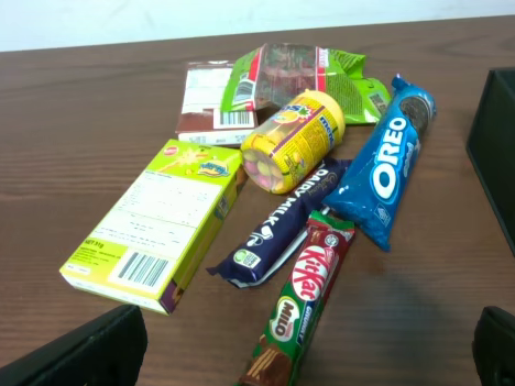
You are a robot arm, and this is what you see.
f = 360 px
The green packet at (283,69) lies to the gripper's left.
Seen from the wrist camera, the yellow-green snack box at (131,264) is offset from the fingertips by 12 cm left.
The axial distance from the jaws to the yellow-green snack box at (131,264) is 12 cm.
Only counting the approach direction, the green packet at (283,69) is forward of the fingertip plane by 35 cm.
